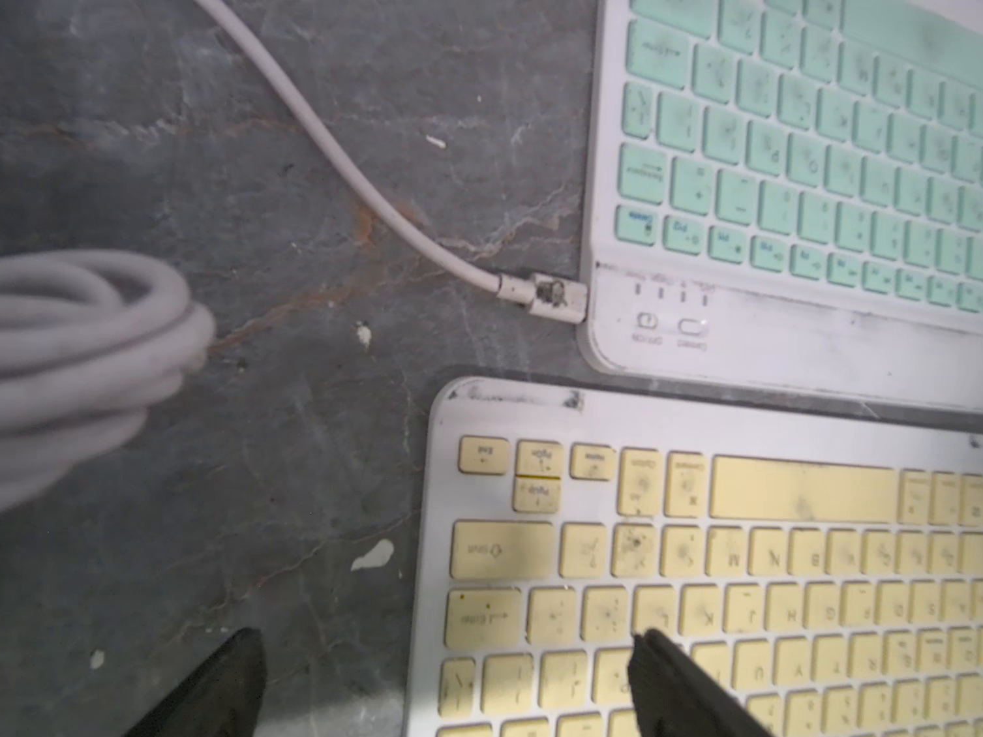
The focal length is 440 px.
**Would swinging the camera left bring the wireless keyboard at x=813, y=544 closer to the middle of the image?**
no

**If the robot grabbed at the view's centre and missed the green keyboard at x=847, y=148, on which side of the green keyboard at x=847, y=148 did that attempt land, left or right?**
left

